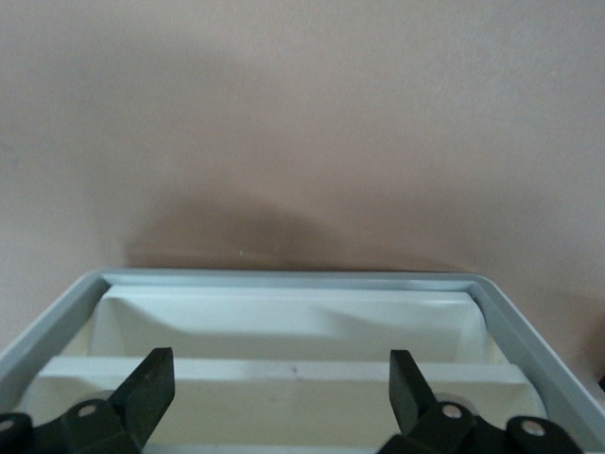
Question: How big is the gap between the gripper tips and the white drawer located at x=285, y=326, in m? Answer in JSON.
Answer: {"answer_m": 0.094}

